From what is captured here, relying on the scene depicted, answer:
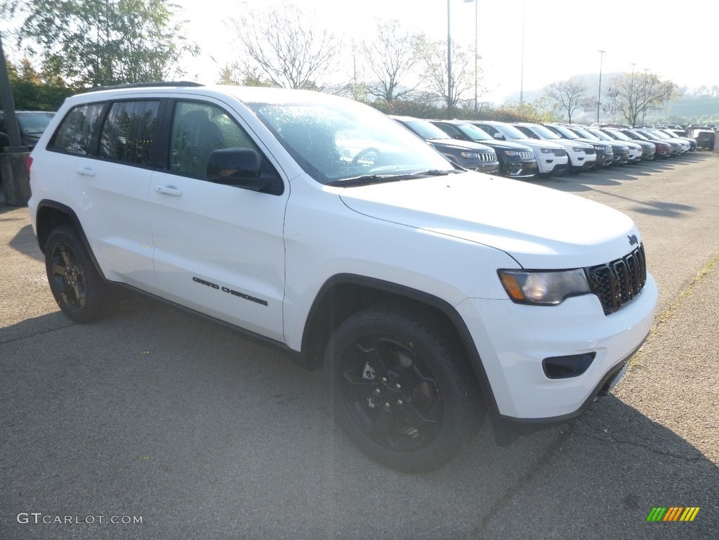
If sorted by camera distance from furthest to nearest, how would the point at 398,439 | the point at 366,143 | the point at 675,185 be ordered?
the point at 675,185 > the point at 366,143 > the point at 398,439

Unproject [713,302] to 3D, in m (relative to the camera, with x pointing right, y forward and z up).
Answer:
(3.13, 5.43, -0.29)

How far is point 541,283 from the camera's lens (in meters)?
2.46

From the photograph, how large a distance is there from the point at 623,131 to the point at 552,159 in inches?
576

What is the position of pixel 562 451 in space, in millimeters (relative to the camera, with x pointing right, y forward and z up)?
(1027, 3104, -914)

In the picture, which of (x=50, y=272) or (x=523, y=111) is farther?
(x=523, y=111)

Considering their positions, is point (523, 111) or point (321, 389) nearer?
point (321, 389)

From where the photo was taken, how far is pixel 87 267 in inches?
179

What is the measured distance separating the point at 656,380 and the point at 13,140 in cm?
1171

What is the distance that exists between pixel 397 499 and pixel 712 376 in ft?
8.02

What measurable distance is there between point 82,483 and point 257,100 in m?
2.23

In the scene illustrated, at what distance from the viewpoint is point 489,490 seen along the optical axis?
2799 millimetres

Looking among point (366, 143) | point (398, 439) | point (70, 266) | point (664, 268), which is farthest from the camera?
point (664, 268)

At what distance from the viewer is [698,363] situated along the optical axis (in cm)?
414

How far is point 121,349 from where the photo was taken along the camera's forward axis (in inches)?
172

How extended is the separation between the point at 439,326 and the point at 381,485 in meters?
0.80

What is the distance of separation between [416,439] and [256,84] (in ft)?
94.6

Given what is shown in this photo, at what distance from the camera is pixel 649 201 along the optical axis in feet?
42.0

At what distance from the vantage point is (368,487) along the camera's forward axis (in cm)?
282

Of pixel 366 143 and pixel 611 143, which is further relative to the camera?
pixel 611 143

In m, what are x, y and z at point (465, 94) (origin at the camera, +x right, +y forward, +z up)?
(7.62, 44.25, 12.63)

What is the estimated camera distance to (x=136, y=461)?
3002 millimetres

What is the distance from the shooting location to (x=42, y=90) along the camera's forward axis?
19.1 m
